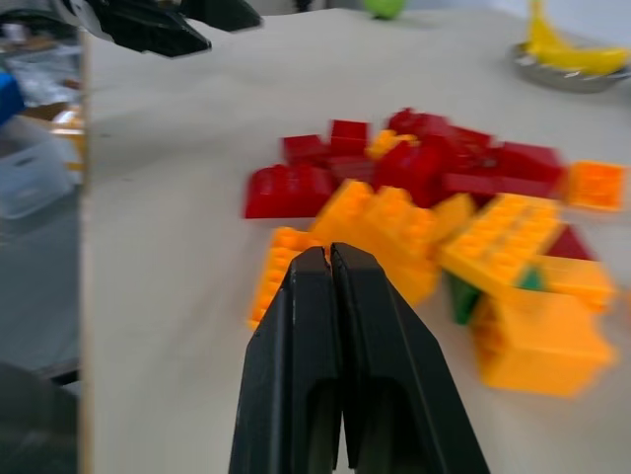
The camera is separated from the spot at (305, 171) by 24.3 centimeters.
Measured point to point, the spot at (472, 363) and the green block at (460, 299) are 3.0 centimeters apart.
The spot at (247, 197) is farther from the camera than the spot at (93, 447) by 10.0 centimeters.
